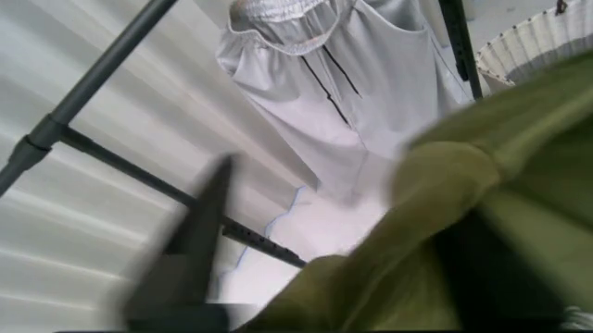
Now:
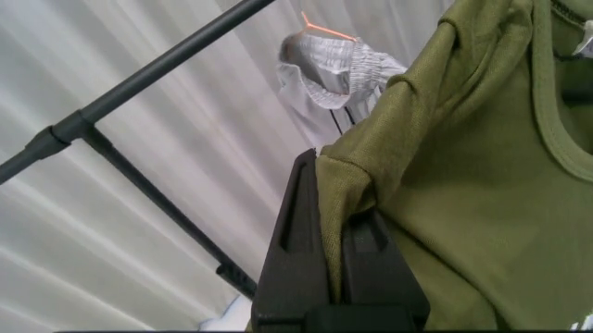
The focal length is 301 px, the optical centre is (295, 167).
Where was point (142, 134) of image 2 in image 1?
[115, 116]
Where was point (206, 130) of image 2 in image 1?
[178, 100]
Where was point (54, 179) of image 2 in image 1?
[40, 178]
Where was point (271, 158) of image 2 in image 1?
[250, 115]
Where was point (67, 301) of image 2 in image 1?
[89, 284]
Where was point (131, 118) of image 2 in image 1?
[98, 102]
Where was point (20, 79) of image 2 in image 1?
out of view
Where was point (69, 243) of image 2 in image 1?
[75, 234]
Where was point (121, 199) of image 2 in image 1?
[113, 183]
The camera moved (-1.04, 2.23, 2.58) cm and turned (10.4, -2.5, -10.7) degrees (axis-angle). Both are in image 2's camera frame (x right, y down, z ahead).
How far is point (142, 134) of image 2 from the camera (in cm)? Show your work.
Same point in image 1: (115, 116)
Lens distortion: small
Without the rotation = (115, 116) rotated by (-10.4, 2.5, 10.7) degrees = (143, 142)
Parallax in y = 142 − 134 = 8 px, too small to triangulate
Depth by eye ≈ 106.0 cm
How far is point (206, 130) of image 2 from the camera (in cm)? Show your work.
Same point in image 1: (178, 100)
Lens distortion: small
Without the rotation = (178, 100) rotated by (-10.4, 2.5, 10.7) degrees = (205, 138)
Parallax in y = 138 − 130 = 8 px, too small to triangulate
Depth by eye ≈ 114.5 cm
